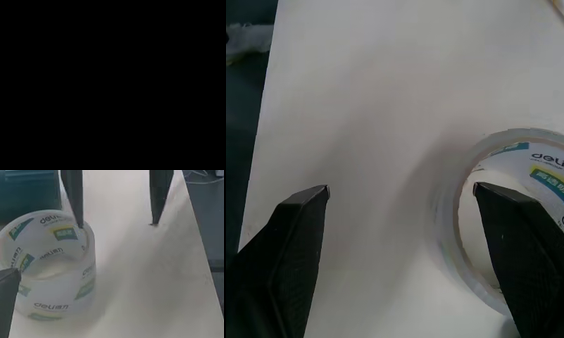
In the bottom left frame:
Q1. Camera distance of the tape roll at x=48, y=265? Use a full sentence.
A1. The distance between the camera and the tape roll at x=48, y=265 comes out to 28.6 centimetres.

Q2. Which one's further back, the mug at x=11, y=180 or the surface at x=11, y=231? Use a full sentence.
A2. Between the mug at x=11, y=180 and the surface at x=11, y=231, the one lying at greater depth is the mug at x=11, y=180.

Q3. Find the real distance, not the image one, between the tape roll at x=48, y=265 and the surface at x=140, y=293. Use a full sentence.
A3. The tape roll at x=48, y=265 and the surface at x=140, y=293 sit about 9.3 centimetres from each other.

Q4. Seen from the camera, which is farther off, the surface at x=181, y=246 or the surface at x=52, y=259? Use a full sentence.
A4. Between the surface at x=52, y=259 and the surface at x=181, y=246, the one that lies farther from the camera is the surface at x=181, y=246.

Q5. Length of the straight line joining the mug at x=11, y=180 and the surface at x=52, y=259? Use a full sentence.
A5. Measured in 3D, the distance from the mug at x=11, y=180 to the surface at x=52, y=259 is 9.2 centimetres.

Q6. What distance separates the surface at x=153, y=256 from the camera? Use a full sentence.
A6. From where the picture was taken, the surface at x=153, y=256 is about 32.5 centimetres away.

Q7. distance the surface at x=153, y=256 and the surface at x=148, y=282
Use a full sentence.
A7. Taking depth into account, the surface at x=153, y=256 and the surface at x=148, y=282 are 3.4 centimetres apart.

